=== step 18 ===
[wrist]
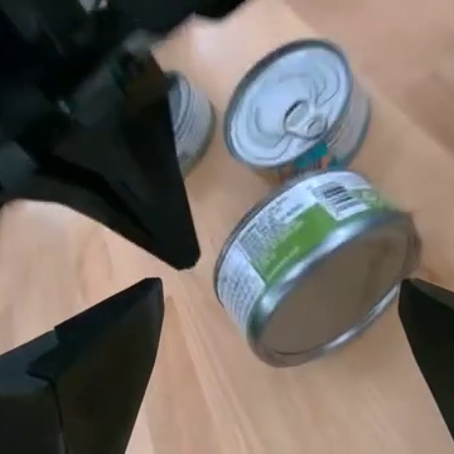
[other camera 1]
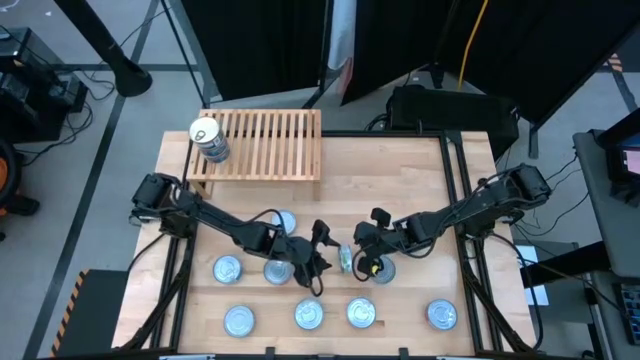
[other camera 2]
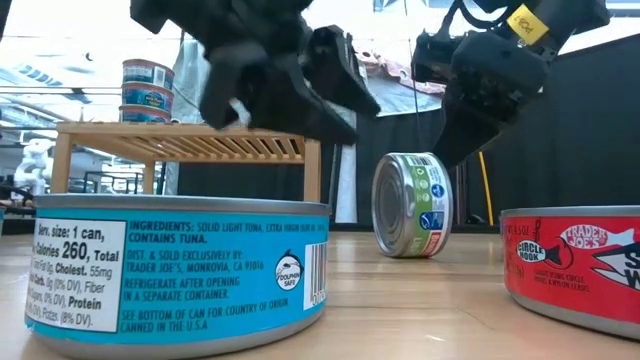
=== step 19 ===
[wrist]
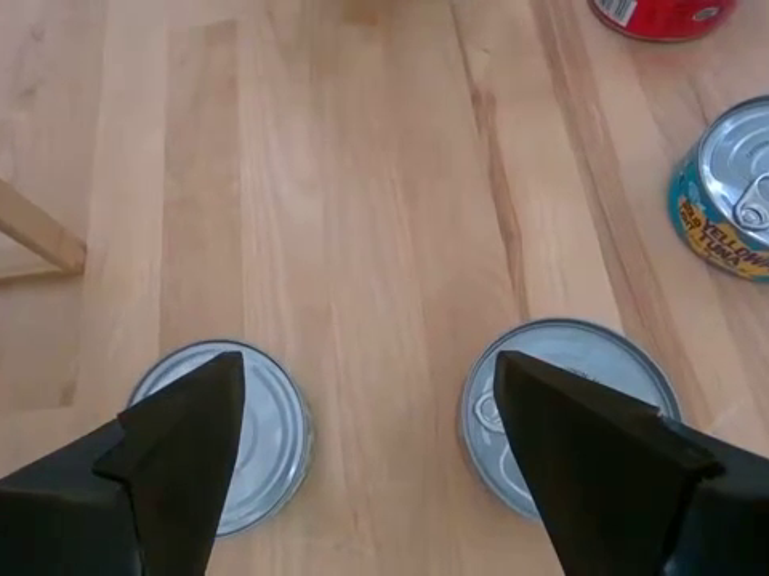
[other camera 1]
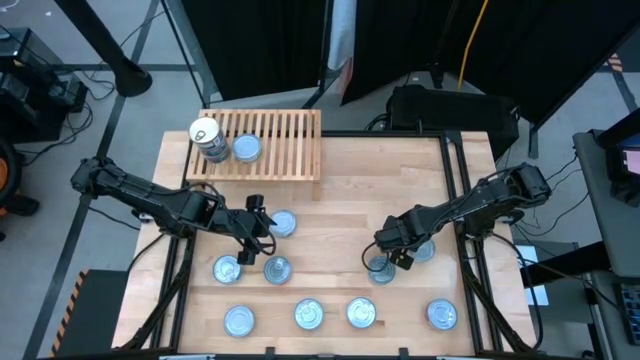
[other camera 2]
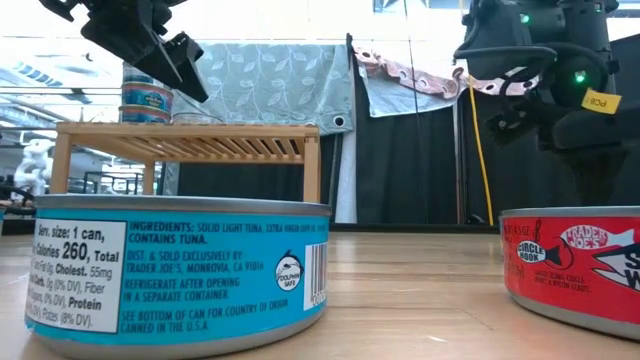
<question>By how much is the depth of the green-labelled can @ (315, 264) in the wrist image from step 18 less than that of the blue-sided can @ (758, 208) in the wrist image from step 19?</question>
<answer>9.3 centimeters.</answer>
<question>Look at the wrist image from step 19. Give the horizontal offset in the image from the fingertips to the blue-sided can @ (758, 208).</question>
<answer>18.5 centimeters right.</answer>
